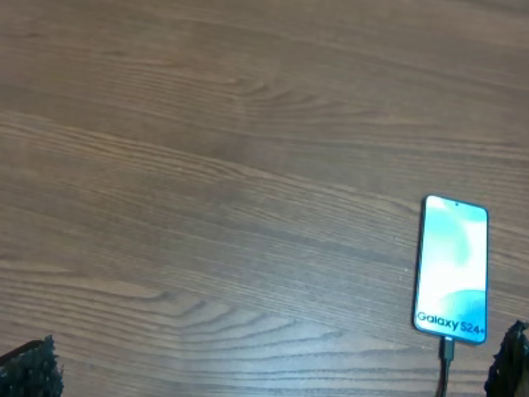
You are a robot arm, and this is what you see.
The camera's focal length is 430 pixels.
[request] Distance, please: fingertips to the phone at [452, 277]. Reply in plain English.
[reply] The separation between the fingertips and the phone at [452, 277] measures 418 mm.
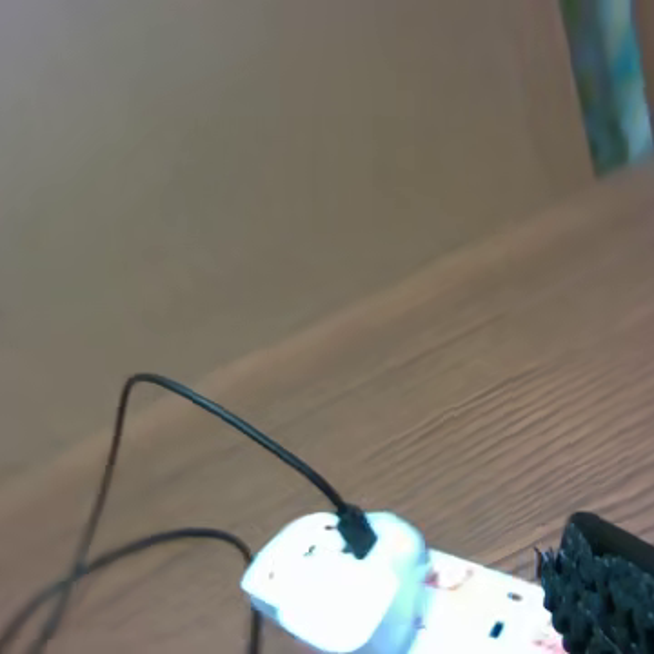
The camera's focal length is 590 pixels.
[request] Distance, please: fingertips to the white plug at [342, 600]. Reply in plain English.
[reply] The separation between the fingertips and the white plug at [342, 600] measures 177 mm.
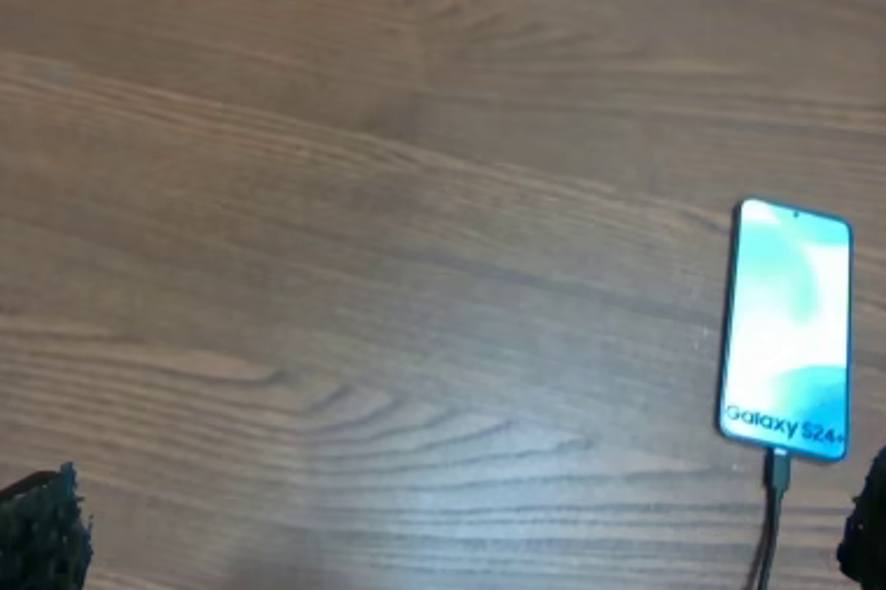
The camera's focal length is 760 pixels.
[request] Distance, please: fingertips to the phone at [784, 376]. Reply in plain English.
[reply] The separation between the fingertips and the phone at [784, 376] measures 408 mm.
